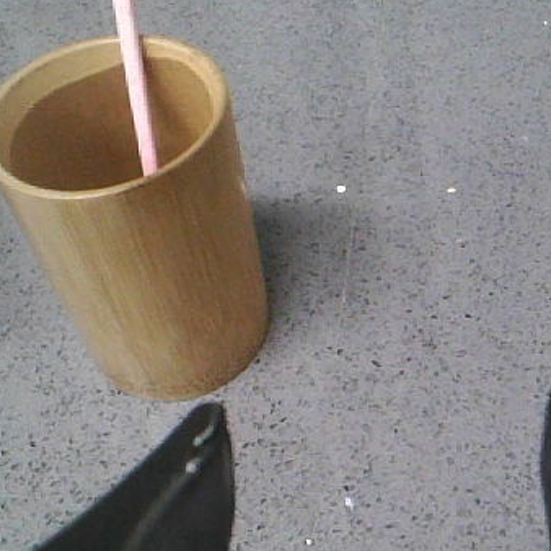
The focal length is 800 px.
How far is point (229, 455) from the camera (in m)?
0.10
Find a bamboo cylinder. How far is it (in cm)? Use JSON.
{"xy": [134, 230], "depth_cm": 25.3}
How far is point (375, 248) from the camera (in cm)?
39.4
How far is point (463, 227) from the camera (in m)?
0.40
